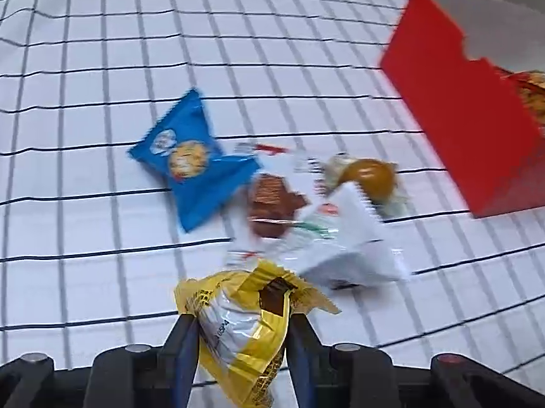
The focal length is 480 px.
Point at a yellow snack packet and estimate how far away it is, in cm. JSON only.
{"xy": [241, 309], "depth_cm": 13.7}
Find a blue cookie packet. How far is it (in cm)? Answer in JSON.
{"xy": [181, 149], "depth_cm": 30.7}
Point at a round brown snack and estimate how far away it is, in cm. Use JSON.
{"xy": [273, 204], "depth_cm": 31.1}
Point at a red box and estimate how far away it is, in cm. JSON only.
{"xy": [449, 40], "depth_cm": 37.5}
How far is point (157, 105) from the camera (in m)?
0.385
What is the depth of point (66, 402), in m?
0.091
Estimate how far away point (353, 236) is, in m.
0.277
